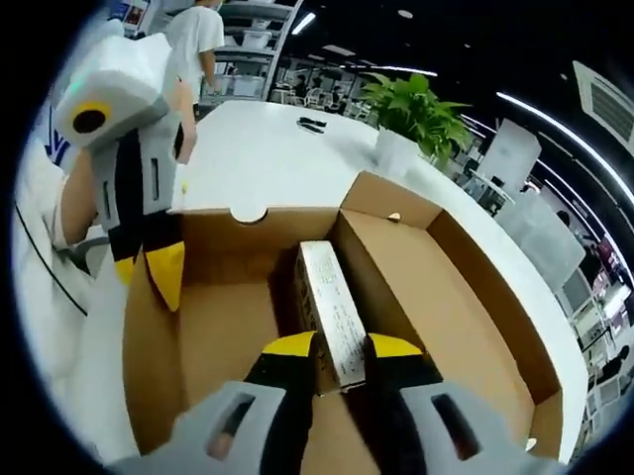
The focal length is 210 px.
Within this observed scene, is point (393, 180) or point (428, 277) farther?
point (393, 180)

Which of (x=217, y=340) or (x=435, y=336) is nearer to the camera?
(x=435, y=336)

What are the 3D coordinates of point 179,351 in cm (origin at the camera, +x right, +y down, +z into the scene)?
(-12.8, 9.1, 11.8)

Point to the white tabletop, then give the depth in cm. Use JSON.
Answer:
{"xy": [259, 158], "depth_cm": 42.9}

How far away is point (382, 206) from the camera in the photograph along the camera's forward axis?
204 mm

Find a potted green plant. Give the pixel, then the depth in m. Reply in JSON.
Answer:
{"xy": [411, 103], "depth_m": 0.470}

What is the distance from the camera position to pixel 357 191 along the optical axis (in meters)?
0.178

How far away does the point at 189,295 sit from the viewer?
0.526 ft

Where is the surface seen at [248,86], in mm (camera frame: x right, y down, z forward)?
(-901, -1606, 1582)

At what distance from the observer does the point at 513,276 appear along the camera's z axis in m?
0.424

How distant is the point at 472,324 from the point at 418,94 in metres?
0.596

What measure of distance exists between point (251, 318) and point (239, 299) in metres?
0.023

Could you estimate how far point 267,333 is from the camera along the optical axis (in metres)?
0.166

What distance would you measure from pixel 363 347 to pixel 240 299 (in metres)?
0.128

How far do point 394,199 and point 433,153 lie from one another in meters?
0.447

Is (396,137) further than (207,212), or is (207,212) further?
(396,137)

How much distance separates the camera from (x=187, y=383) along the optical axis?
4.08 inches

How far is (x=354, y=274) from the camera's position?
15.9 centimetres

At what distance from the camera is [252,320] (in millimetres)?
170
